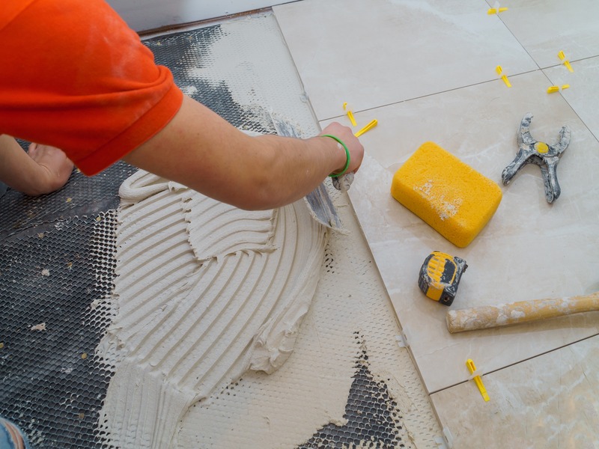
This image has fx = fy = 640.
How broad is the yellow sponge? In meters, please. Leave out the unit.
0.126
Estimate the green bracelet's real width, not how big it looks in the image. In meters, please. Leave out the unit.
0.063
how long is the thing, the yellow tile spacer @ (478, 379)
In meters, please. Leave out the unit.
0.075
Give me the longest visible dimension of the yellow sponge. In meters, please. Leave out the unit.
0.183
